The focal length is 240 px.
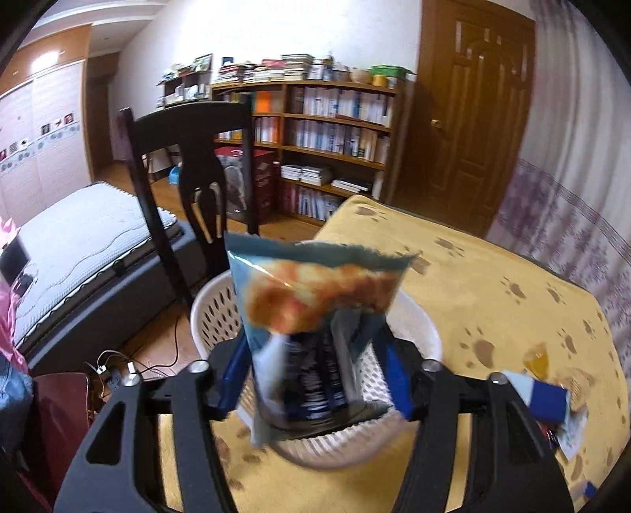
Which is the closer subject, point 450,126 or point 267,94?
point 450,126

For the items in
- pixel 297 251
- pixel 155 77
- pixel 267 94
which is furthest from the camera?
pixel 155 77

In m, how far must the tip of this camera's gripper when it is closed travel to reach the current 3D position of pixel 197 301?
0.083

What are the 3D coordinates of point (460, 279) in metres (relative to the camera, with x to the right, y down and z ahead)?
(0.237, 0.033, 0.339)

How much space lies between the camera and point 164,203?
6.833 ft

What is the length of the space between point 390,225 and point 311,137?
57.23 inches

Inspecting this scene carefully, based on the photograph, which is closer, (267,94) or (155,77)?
(267,94)

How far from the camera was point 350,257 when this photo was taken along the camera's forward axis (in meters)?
0.082

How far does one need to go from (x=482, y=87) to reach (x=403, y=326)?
1755 millimetres

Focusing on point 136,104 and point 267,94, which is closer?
point 267,94

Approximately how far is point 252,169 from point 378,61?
136.8 centimetres

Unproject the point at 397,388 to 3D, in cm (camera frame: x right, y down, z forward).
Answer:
(2.9, 4.5, 7.2)

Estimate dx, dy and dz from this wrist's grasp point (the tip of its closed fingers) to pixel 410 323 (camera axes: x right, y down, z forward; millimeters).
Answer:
(86, 23, 67)

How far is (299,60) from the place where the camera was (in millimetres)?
1253

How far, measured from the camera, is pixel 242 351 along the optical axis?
8.6 centimetres

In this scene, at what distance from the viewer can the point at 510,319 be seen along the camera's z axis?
0.278 meters

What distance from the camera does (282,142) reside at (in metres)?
1.695

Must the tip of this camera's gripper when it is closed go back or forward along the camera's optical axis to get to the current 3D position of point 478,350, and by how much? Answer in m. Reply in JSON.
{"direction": "forward", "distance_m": 0.108}

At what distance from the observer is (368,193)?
5.388 ft

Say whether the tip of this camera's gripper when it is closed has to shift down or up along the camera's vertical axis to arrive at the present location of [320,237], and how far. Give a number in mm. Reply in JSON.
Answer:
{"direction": "up", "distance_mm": 68}

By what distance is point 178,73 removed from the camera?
181.6 centimetres

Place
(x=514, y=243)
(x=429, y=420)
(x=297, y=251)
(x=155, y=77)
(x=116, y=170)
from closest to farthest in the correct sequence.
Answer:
(x=429, y=420) < (x=297, y=251) < (x=514, y=243) < (x=155, y=77) < (x=116, y=170)

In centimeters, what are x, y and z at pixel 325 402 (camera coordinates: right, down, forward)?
(0.5, 5.5, 8.2)

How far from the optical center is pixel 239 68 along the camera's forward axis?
1.451 m

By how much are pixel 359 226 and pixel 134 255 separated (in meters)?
1.006

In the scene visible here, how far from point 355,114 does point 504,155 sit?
1.077 metres

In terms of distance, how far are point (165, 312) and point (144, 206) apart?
0.849 meters
